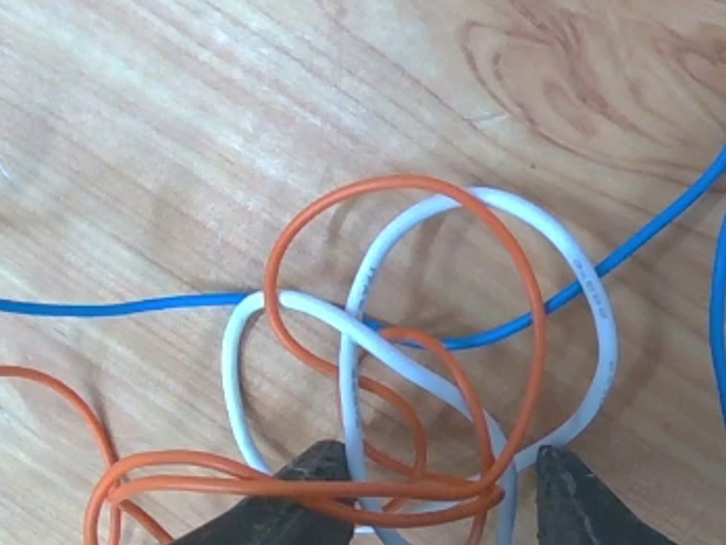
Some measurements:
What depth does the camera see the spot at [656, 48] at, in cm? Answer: 12.5 cm
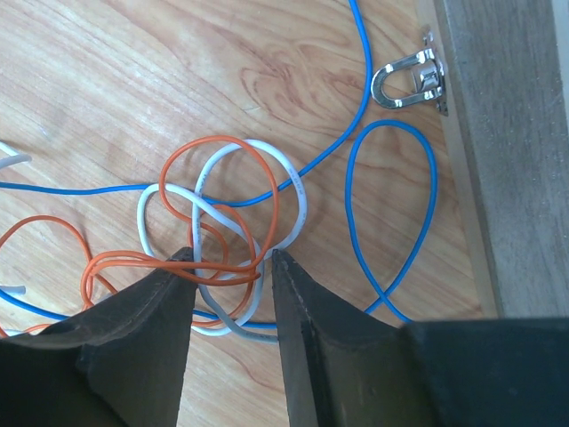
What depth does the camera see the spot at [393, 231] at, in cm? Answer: 14.3 cm
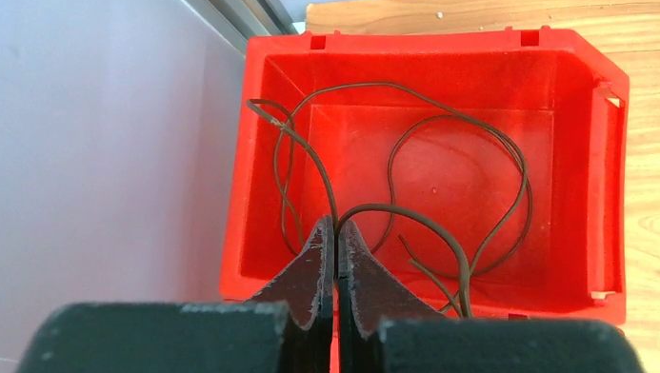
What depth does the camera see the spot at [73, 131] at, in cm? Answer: 14.9 cm
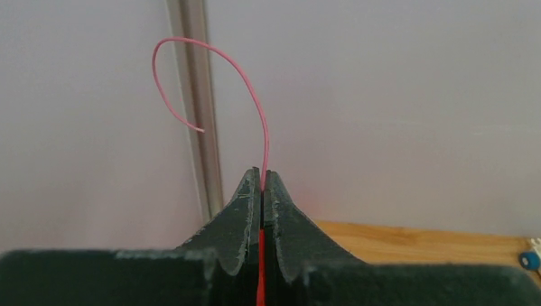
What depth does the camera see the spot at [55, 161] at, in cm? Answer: 19.8 cm
